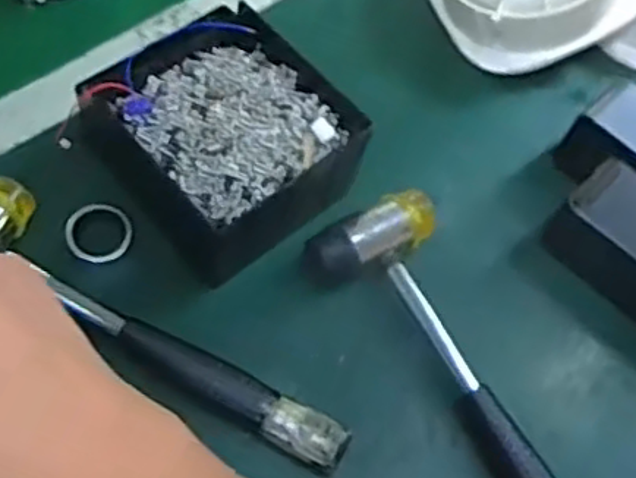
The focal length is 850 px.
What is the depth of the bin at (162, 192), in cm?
52.5
